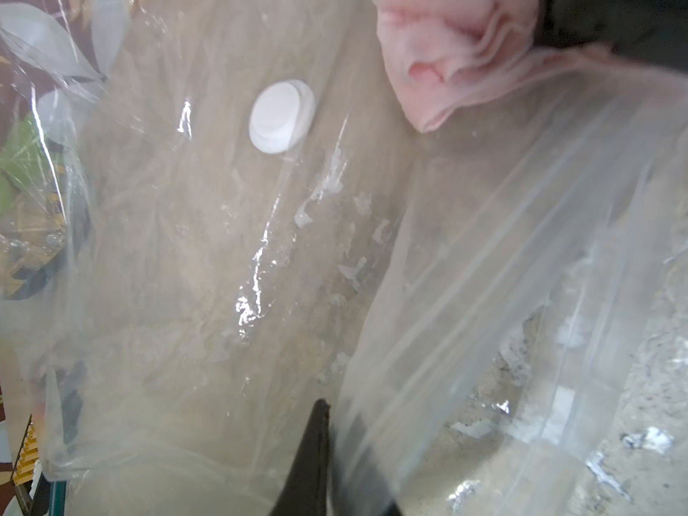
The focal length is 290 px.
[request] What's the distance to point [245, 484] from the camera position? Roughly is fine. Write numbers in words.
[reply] two hundred fourteen millimetres
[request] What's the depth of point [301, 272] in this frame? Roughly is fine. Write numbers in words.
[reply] two hundred ten millimetres
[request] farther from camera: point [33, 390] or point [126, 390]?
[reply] point [33, 390]
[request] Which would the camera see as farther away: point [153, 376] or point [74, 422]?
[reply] point [74, 422]
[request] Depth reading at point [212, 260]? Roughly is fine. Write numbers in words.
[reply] two hundred fifty-two millimetres
